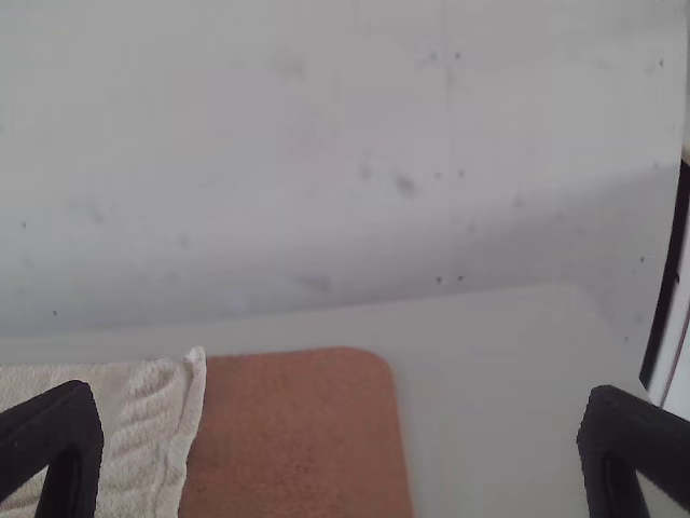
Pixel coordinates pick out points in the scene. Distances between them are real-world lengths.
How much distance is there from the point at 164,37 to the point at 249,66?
12.1cm

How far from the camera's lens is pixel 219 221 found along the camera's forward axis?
797 millimetres

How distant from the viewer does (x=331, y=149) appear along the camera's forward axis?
766mm

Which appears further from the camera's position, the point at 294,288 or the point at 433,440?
the point at 294,288

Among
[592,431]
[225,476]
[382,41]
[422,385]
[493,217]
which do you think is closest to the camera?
[592,431]

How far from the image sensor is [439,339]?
0.48 meters

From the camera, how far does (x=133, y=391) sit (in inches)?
16.36

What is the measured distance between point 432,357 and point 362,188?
1.263 ft

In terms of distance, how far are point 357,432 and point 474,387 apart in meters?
0.10

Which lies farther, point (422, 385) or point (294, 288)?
point (294, 288)

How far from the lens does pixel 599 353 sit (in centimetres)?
44.1

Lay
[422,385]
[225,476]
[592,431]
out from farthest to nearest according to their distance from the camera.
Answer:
[422,385] → [225,476] → [592,431]

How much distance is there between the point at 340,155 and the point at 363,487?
1.690 ft

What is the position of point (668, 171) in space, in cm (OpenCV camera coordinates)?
(52.6, -16.9, 84.4)

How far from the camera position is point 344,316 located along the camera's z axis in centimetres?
51.9

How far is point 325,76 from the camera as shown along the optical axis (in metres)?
0.72

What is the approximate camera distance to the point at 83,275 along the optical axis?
80.6 centimetres

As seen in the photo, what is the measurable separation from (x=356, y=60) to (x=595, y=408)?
68.3 cm

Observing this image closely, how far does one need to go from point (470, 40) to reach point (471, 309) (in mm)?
392

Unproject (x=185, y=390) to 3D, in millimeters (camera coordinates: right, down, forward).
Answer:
(-123, 87, 417)

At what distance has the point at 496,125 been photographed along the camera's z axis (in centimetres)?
77.4

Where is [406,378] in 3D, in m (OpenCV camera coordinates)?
(0.041, 0.080, 0.443)

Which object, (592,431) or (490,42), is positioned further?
(490,42)
